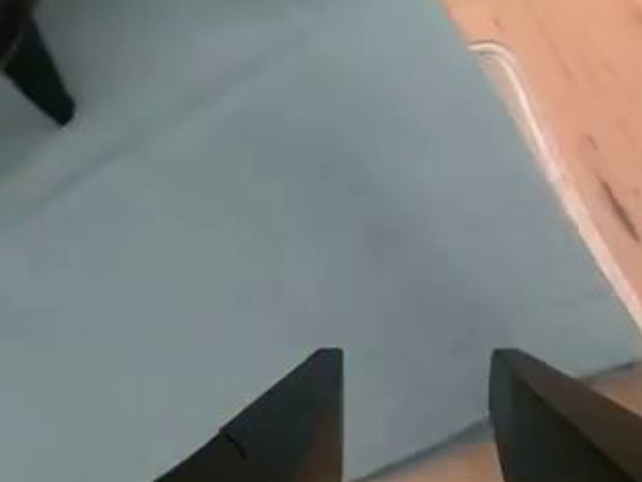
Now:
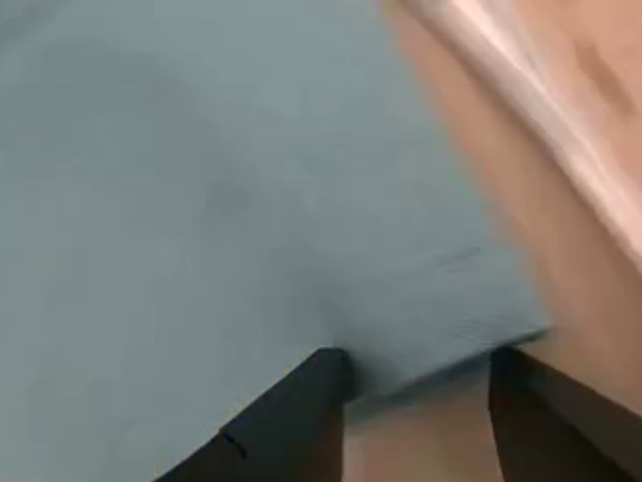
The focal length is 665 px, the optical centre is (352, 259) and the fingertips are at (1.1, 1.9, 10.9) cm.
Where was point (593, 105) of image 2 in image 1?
[611, 229]
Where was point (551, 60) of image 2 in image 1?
[580, 188]
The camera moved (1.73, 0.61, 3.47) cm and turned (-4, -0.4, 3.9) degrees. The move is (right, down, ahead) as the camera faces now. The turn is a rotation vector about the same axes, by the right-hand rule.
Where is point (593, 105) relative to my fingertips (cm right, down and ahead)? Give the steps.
Match in image 1: (611, 229)
Lens distortion: small
With the camera's turn undone = (611, 229) rotated by (4, 0.4, -3.9) degrees = (614, 164)
Disparity in y = 164 - 105 = 59 px
Pixels from centre = 164 - 259 = -95 px
Depth = (focal length * move down - pixels from centre * move ahead) / disparity = (665 * 0.61 - (-95) * 3.47) / 59 = (405.65 - (-329.65)) / 59 = 735.3 / 59 = 12.5 cm
Right of the camera = (x - centre x) * depth / focal length = (593 - 352) * 12.5 / 665 = 4.5 cm
Down from the camera = (y - centre y) * depth / focal length = (105 - 259) * 12.5 / 665 = -2.9 cm
Offset = (right, down, depth) - fingertips = (4.5, -2.9, 12.5) - (1.1, 1.9, 10.9) = (3.4, -4.8, 1.6) cm
Would closing now pinch that exact spot? no
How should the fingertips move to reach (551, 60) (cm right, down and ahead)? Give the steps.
Match in image 1: (580, 188)
Lens distortion: small
With the camera's turn undone = (580, 188) rotated by (4, 0.4, -3.9) degrees = (581, 125)
Disparity in y = 125 - 60 = 65 px
Pixels from centre = 125 - 259 = -134 px
Depth = (focal length * move down - pixels from centre * move ahead) / disparity = (665 * 0.61 - (-134) * 3.47) / 65 = (405.65 - (-464.98)) / 65 = 870.63 / 65 = 13.4 cm
Right of the camera = (x - centre x) * depth / focal length = (551 - 352) * 13.4 / 665 = 4.0 cm
Down from the camera = (y - centre y) * depth / focal length = (60 - 259) * 13.4 / 665 = -4.0 cm
Offset = (right, down, depth) - fingertips = (4.0, -4.0, 13.4) - (1.1, 1.9, 10.9) = (2.9, -5.9, 2.5) cm
Would closing now pinch that exact spot? no
